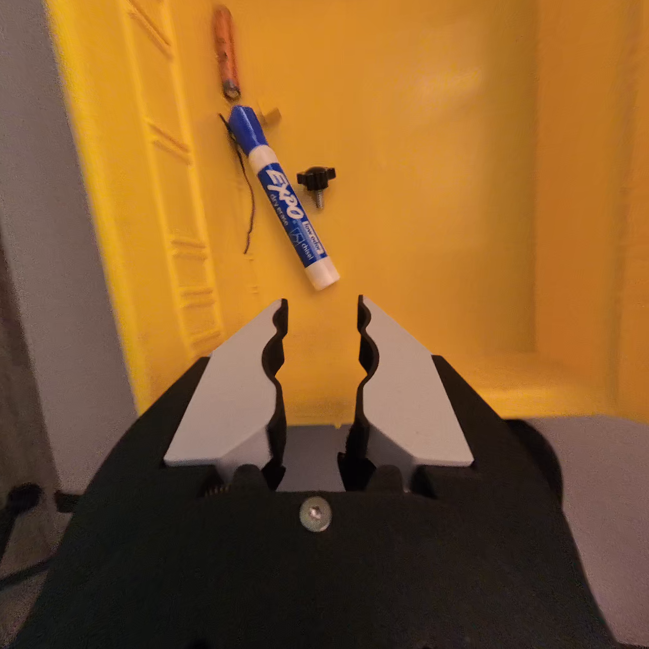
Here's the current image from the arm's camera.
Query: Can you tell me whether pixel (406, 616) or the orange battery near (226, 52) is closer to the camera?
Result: pixel (406, 616)
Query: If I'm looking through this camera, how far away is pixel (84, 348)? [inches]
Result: roughly 8.7 inches
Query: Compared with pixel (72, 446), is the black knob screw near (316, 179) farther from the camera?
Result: nope
